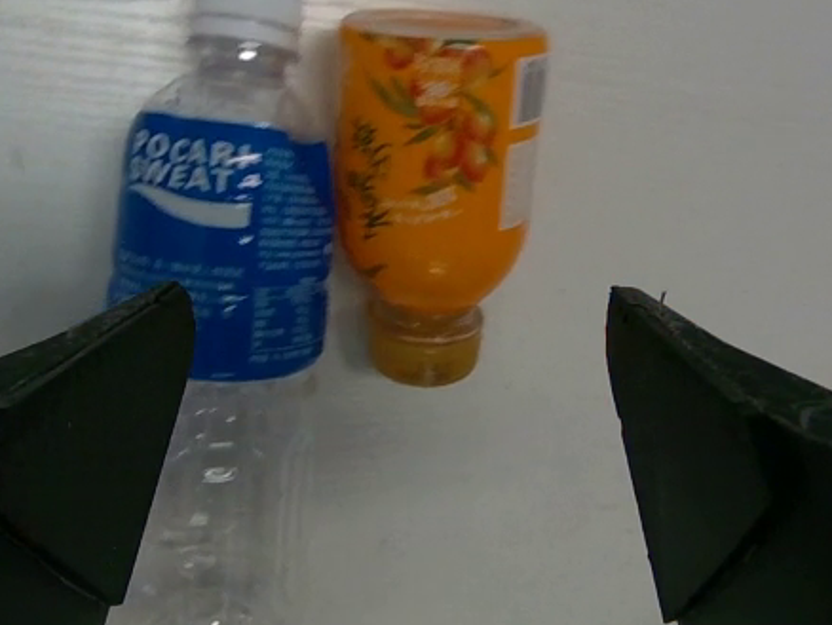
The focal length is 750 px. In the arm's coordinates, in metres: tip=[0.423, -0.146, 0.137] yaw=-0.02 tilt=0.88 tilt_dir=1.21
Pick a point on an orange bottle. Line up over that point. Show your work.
Orange bottle: at (443, 88)
Spot straight below the gripper: (318, 263)
Offset right in the image ≈ 0.029 m
Offset up in the image ≈ 0.049 m
Image right, in the arm's axes = (cos(yaw), sin(yaw)) = (cos(-0.02), sin(-0.02)) = (1.000, -0.020)
Image up, in the arm's axes = (-sin(yaw), cos(yaw)) = (0.020, 1.000)
Move = offset right × image right + offset up × image up = 0.029 × (1.000, -0.020) + 0.049 × (0.020, 1.000) = (0.030, 0.048) m
Target = tip + move = (0.423, -0.146) + (0.030, 0.048) = (0.453, -0.098) m
Distance to move = √(0.030² + 0.048²) = 0.057 m
Lined up before the move (within 0.02 m)? 0.057 ≥ 0.02, so no
